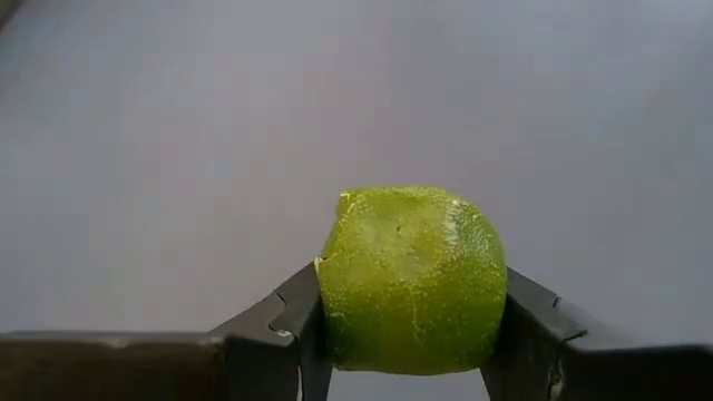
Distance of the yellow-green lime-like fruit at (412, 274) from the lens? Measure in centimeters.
7.1 centimeters.

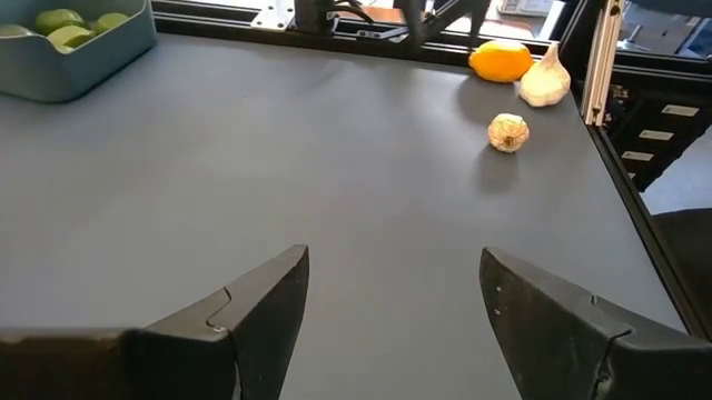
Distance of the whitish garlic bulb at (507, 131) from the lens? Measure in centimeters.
36.3 centimeters.

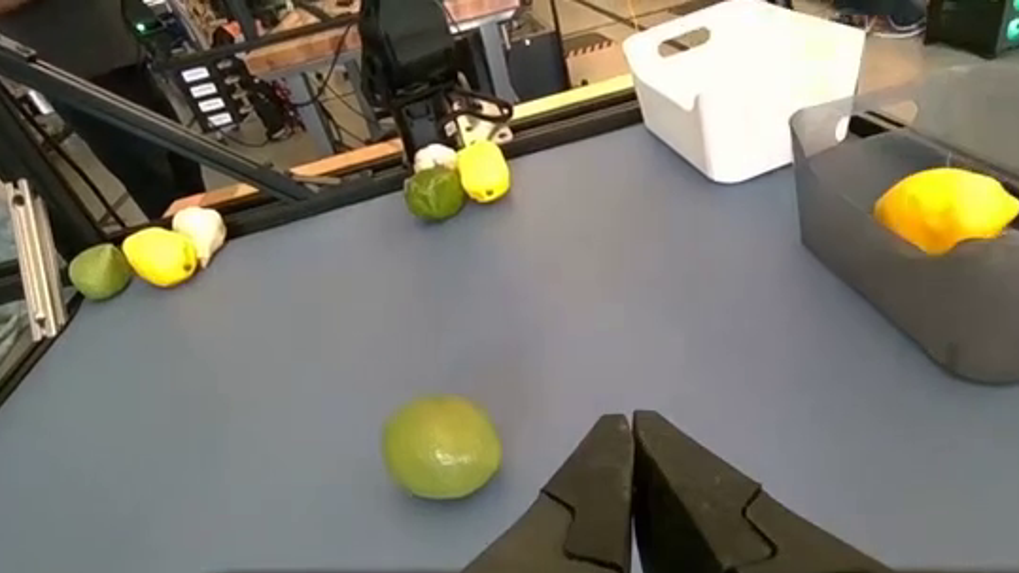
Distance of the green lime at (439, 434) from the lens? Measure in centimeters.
28.7 centimeters.

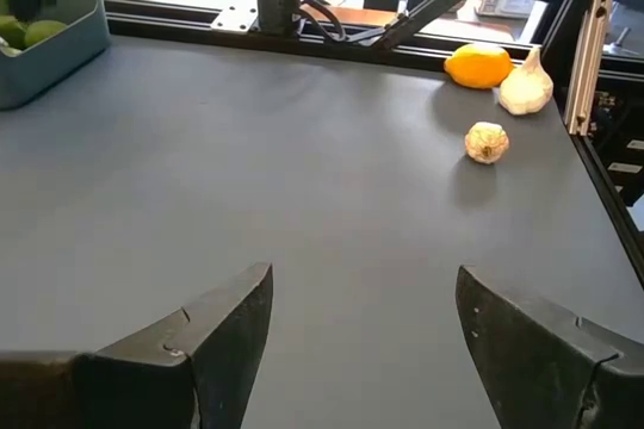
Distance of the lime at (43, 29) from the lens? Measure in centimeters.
42.5 centimeters.

